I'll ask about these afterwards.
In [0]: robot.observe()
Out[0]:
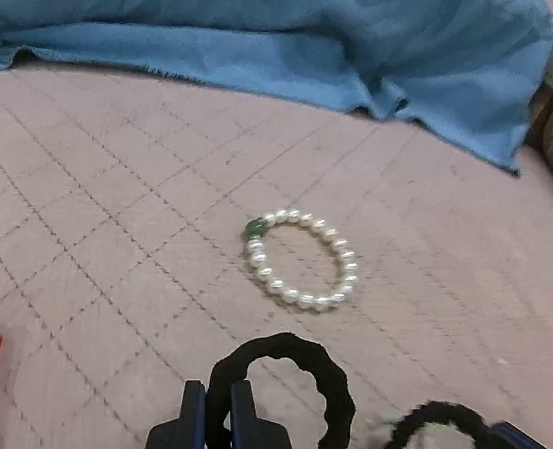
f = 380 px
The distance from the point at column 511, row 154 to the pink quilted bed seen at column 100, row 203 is 50.0 cm.
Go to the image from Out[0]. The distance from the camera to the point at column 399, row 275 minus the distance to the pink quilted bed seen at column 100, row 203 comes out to 3.2 cm.
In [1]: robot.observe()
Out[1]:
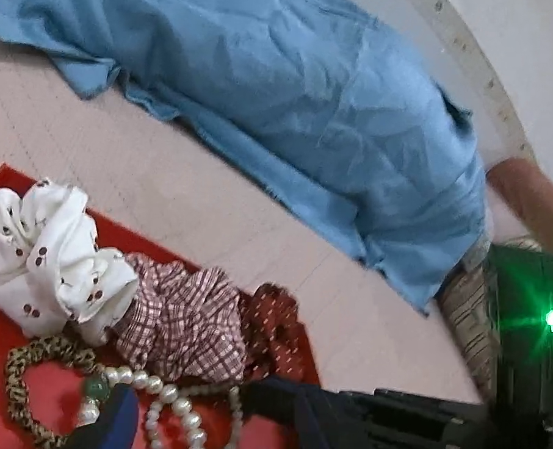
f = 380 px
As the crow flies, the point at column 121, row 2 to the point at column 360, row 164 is 42.5 cm.
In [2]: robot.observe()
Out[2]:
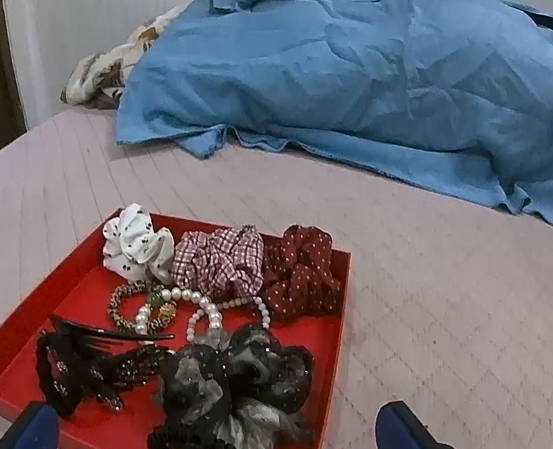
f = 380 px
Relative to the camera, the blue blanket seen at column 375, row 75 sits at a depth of 55.8 cm.
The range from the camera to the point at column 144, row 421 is 20.1 cm.
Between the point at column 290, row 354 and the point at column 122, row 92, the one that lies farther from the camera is the point at column 122, row 92.
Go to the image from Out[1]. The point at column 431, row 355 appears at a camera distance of 59.9 cm.
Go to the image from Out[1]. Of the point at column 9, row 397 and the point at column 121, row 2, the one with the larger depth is the point at column 121, row 2.
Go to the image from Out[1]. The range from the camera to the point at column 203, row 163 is 44.3 cm.
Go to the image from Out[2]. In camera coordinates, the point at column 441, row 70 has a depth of 53.2 cm.
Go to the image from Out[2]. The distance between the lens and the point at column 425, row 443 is 7.9 cm.
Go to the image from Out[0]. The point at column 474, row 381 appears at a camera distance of 19.5 cm.
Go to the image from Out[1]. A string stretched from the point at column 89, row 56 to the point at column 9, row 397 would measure 39.5 cm.
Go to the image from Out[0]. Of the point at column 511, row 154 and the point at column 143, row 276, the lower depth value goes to the point at column 143, row 276.
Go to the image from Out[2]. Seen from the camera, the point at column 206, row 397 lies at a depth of 18.2 cm.
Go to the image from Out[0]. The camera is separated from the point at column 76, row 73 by 30.5 cm.
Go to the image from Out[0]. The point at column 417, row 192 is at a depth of 31.0 cm.
